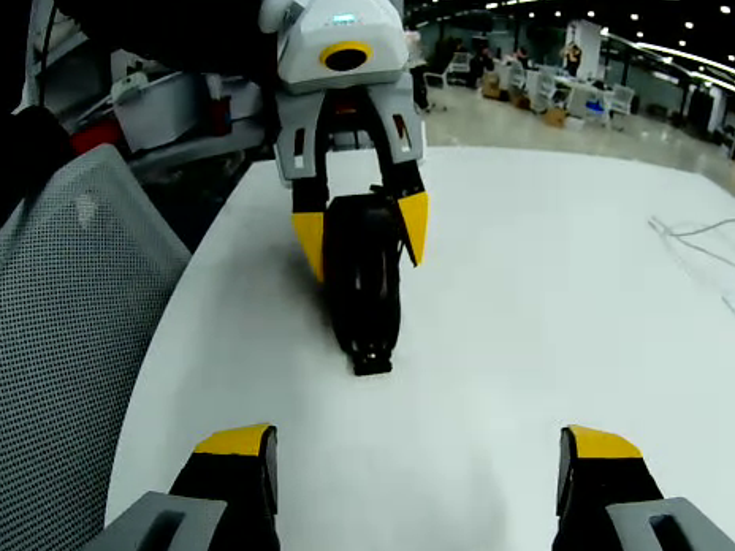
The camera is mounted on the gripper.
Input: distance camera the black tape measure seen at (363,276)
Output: 19.4 centimetres
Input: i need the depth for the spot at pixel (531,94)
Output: 323.3 centimetres
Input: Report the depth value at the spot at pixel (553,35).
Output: 361.9 centimetres
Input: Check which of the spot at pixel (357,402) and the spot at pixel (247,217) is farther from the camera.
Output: The spot at pixel (247,217)
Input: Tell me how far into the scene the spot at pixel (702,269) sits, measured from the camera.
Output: 25.6 centimetres
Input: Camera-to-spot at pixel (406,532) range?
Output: 12.7 centimetres
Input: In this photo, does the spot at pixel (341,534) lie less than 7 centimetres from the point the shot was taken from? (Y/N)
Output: N
